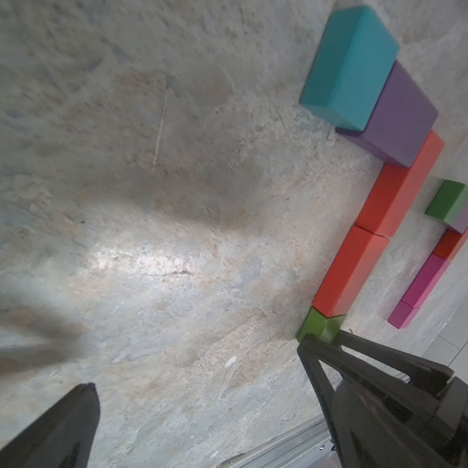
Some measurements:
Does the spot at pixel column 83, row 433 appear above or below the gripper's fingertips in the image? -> In the image, the spot at pixel column 83, row 433 is below the gripper's fingertips.
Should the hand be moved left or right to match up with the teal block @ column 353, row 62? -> Right.
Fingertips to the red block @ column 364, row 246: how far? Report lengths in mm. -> Estimated at 125mm.
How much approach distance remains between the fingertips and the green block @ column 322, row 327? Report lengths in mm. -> Something like 78mm.
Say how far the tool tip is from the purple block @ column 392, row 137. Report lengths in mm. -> About 132mm.
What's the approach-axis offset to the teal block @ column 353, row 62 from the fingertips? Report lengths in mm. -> 46mm or so.
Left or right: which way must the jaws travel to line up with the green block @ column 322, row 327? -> From what I can see, right.
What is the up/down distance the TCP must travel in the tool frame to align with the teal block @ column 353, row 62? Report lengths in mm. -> You need 100mm up.
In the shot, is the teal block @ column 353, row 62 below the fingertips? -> No.
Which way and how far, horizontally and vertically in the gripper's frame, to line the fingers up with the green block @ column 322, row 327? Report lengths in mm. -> Go 74mm right and 45mm down.
